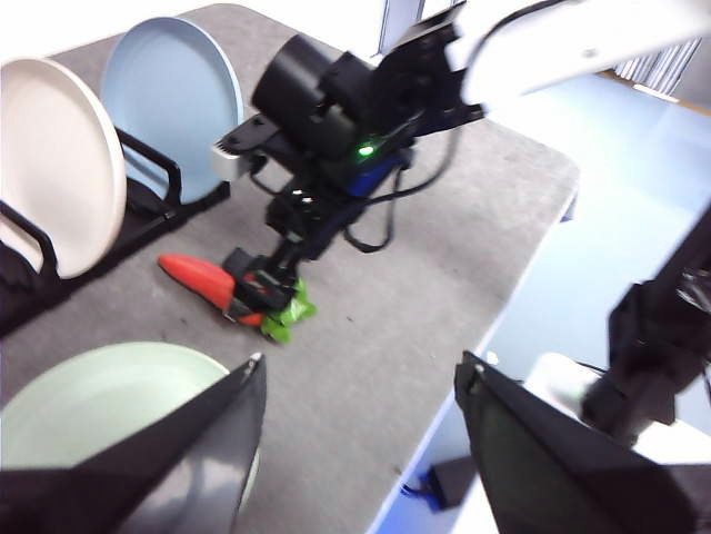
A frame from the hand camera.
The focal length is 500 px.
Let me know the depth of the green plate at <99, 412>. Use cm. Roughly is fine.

42 centimeters

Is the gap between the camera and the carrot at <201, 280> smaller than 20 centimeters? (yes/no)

no

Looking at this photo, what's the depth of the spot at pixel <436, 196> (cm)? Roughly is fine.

69 centimeters

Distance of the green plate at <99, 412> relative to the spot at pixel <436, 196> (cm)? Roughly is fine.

47 centimeters

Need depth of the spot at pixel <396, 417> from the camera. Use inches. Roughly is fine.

18 inches

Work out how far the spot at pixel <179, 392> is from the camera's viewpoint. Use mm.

434 millimeters

